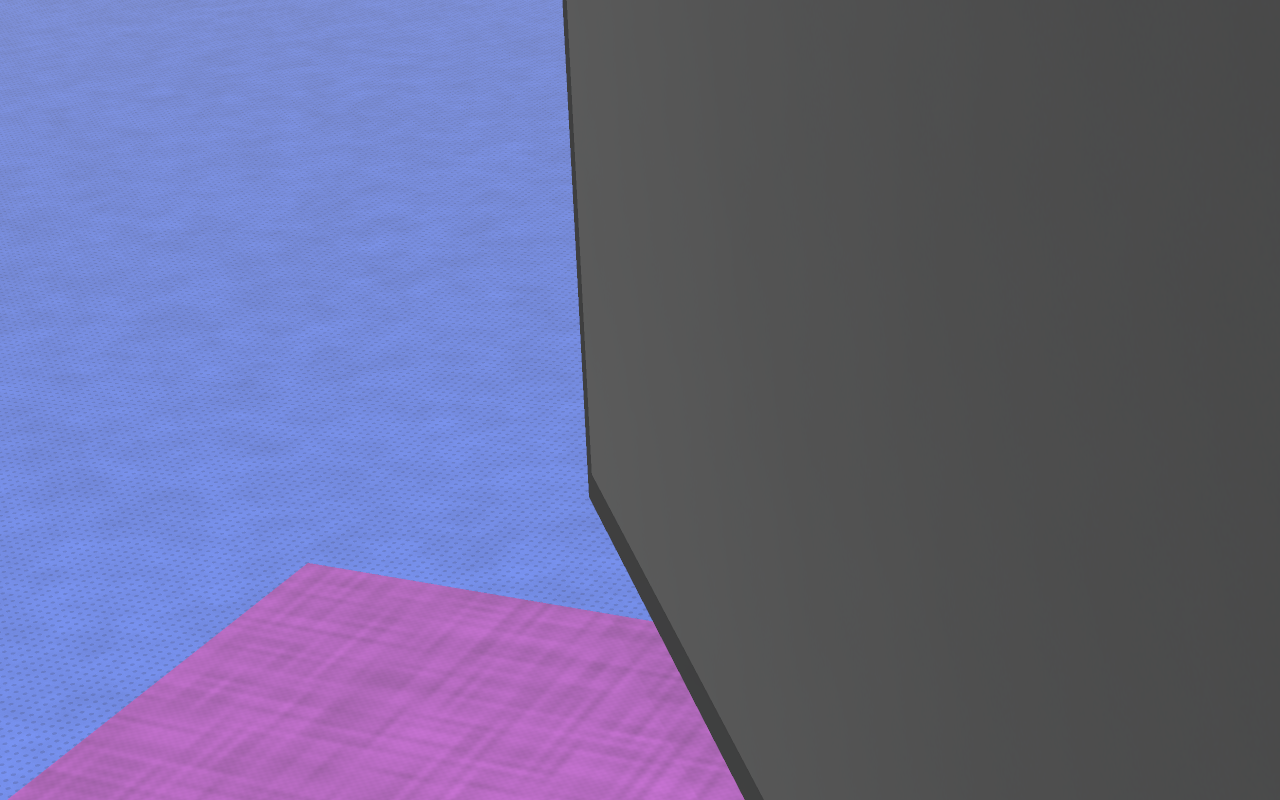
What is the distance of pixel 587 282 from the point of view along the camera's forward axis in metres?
0.646

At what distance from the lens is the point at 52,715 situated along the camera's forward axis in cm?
213.7

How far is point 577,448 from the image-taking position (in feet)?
8.687

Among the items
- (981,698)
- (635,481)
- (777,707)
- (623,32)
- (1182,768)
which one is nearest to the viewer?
(1182,768)

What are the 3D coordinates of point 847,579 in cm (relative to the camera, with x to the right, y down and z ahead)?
(3.7, 3.2, 42.6)

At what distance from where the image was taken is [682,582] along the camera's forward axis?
56.9 centimetres

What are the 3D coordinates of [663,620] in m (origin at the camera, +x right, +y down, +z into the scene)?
(0.006, 0.055, 0.601)

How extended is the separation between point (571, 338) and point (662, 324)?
2.415 metres

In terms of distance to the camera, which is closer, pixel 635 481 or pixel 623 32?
pixel 623 32

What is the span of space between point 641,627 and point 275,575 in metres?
1.654

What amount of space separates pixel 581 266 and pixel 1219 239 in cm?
39.8

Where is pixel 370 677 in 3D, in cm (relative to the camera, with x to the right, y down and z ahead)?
(-8.4, 8.6, 74.8)

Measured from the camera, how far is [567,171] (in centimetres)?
363.7

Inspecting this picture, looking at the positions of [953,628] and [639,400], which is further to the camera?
[639,400]

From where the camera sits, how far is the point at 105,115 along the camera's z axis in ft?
13.303

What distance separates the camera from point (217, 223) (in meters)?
3.467

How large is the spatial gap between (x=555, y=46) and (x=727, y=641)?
391.5 centimetres

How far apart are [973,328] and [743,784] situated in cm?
21.3

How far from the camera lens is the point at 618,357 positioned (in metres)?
0.615

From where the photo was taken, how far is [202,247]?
3366mm

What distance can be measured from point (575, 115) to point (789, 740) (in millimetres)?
212

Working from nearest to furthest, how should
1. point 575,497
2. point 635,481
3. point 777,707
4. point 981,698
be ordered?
point 981,698, point 777,707, point 635,481, point 575,497
